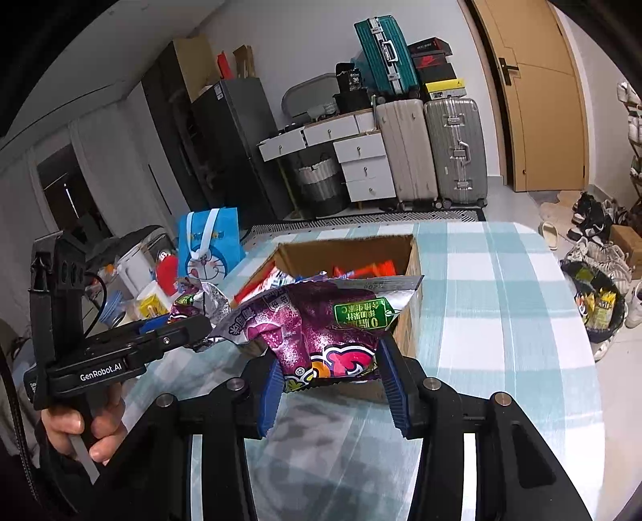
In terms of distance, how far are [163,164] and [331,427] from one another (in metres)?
3.636

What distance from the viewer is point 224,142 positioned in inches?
79.95

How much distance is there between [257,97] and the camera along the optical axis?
2.075m

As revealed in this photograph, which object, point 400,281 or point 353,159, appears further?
point 353,159

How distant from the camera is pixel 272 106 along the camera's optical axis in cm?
240.1

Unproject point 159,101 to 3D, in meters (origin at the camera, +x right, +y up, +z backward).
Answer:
(-2.030, 2.065, -1.757)

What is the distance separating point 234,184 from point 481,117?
2548mm

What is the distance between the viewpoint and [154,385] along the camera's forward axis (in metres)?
0.364

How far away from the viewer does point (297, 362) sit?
0.112 m

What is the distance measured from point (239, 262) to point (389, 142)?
1482mm

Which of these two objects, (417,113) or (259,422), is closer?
(259,422)

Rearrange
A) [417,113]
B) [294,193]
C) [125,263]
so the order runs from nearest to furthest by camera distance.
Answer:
1. [125,263]
2. [417,113]
3. [294,193]

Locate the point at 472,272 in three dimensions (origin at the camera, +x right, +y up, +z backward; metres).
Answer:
(0.243, 0.009, -0.380)

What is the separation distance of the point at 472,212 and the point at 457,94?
927 mm

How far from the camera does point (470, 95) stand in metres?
1.483

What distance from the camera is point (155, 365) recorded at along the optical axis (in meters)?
0.415

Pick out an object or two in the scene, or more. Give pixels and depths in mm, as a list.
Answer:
- box (415, 257): 281 mm

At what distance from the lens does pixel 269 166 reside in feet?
7.293
